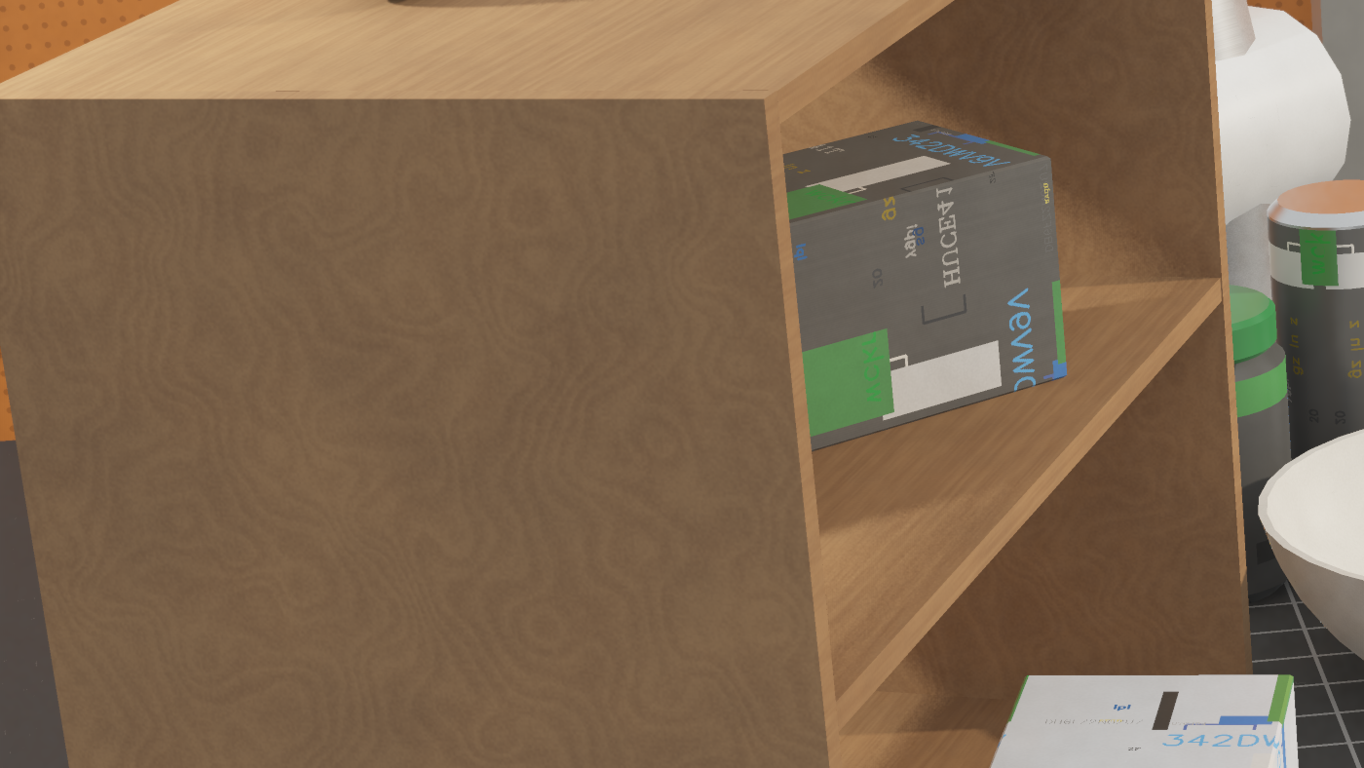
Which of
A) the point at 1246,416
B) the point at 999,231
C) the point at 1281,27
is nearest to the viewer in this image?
the point at 999,231

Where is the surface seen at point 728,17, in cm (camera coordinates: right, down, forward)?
(1.2, -9.2, 96.3)

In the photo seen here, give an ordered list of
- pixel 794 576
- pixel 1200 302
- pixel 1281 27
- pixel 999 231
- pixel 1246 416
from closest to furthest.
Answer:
pixel 794 576 → pixel 999 231 → pixel 1200 302 → pixel 1246 416 → pixel 1281 27

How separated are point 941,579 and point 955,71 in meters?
0.29

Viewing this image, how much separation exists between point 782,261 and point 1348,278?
1.770 ft

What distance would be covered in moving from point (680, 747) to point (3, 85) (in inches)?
9.46

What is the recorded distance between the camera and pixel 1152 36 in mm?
1213

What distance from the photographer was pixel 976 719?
4.251ft

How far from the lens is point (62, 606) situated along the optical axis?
100.0 centimetres

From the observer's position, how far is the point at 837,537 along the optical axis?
3.404 feet

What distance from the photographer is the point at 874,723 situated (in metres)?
1.30

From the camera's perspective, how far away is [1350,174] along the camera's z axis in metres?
3.79

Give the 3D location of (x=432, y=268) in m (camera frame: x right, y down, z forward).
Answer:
(-0.060, -0.028, 0.923)

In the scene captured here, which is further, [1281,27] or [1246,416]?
[1281,27]

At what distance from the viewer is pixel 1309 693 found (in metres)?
1.31

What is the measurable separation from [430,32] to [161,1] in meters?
3.06

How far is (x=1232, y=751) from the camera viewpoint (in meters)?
0.96

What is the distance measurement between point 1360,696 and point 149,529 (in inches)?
19.33

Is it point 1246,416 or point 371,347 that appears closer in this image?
point 371,347

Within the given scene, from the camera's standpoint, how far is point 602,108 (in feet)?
2.92

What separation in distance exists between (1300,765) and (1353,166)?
102.28 inches

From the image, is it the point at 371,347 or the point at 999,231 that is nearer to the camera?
the point at 371,347

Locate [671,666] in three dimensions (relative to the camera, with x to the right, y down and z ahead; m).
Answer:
(-0.002, 0.068, 0.933)
